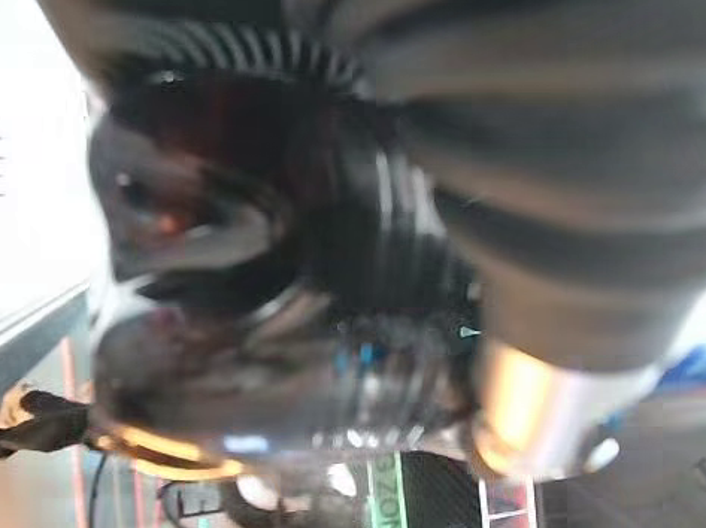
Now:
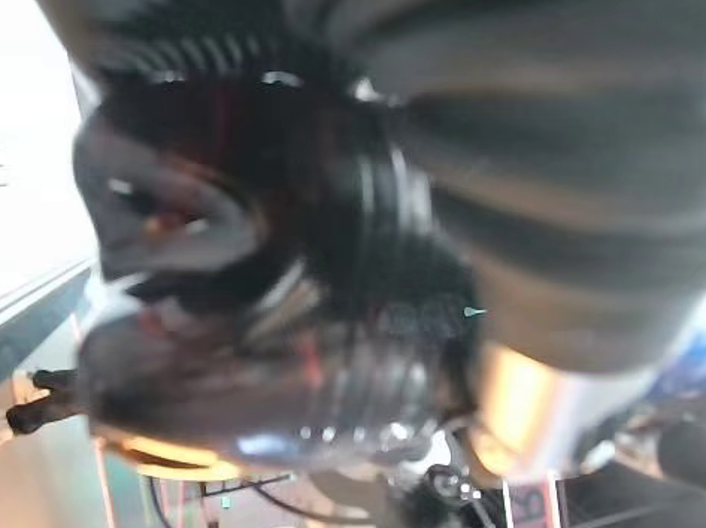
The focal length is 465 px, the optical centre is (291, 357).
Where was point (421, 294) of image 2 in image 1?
moved
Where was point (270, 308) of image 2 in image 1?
moved
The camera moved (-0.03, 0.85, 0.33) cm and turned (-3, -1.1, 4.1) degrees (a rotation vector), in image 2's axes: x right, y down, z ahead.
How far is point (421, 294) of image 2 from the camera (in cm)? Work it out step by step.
Same point in image 1: it moved, so can't triangulate
Depth by eye ≈ 10.5 cm
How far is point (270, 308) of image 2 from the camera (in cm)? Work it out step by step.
Same point in image 1: it moved, so can't triangulate
Depth by eye ≈ 11.5 cm
